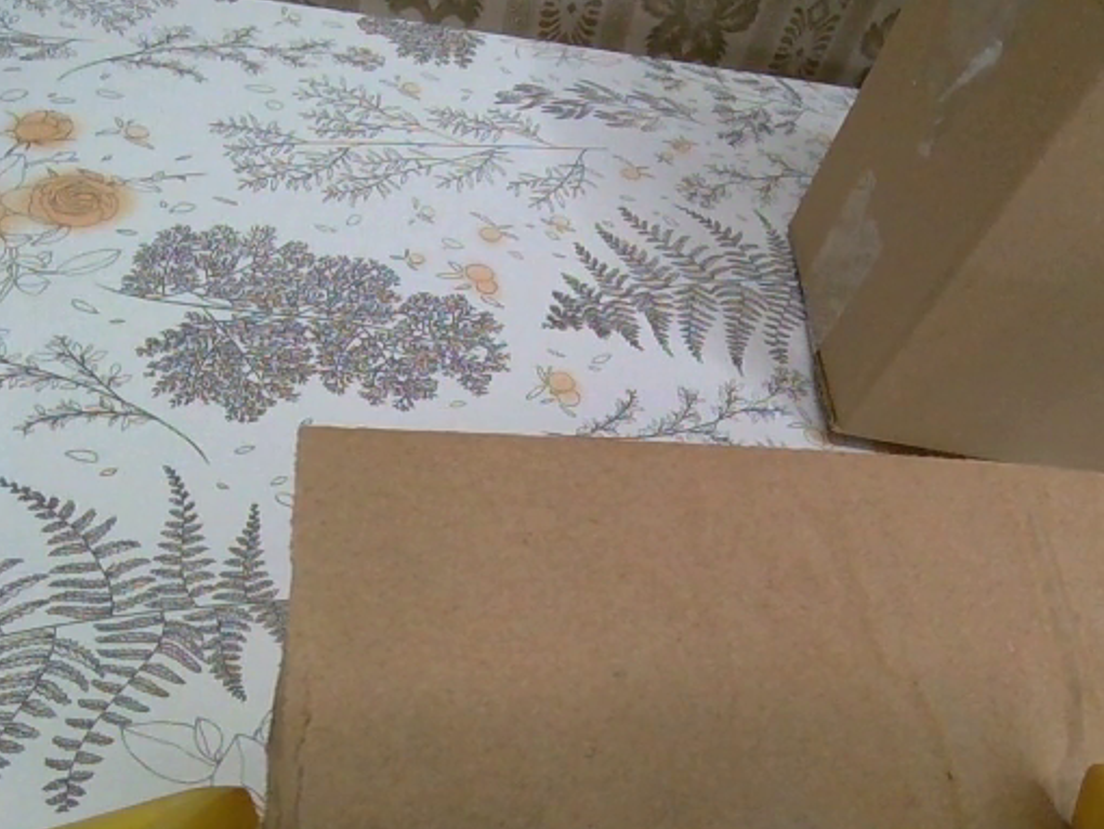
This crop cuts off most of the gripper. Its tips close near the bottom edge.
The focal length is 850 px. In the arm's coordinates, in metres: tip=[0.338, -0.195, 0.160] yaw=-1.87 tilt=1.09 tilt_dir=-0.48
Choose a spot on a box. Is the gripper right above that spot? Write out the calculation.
Box: at (1061, 224)
Where the gripper would land: (660, 820)
Offset right in the image: about 0.142 m
Offset up in the image: about 0.194 m
Image right, in the arm's axes = (cos(yaw), sin(yaw)) = (cos(-1.87), sin(-1.87)) = (-0.295, -0.956)
Image up, in the arm's axes = (-sin(yaw), cos(yaw)) = (0.956, -0.295)
Move = offset right * image right + offset up * image up = 0.142 * (-0.295, -0.956) + 0.194 * (0.956, -0.295) = (0.144, -0.193) m
Target = tip + move = (0.338, -0.195) + (0.144, -0.193) = (0.482, -0.388) m
Distance to move = sqrt(0.144^2 + (-0.193)^2) = 0.241 m
Lined up (within 0.02 m)? 0.241 >= 0.02, so no
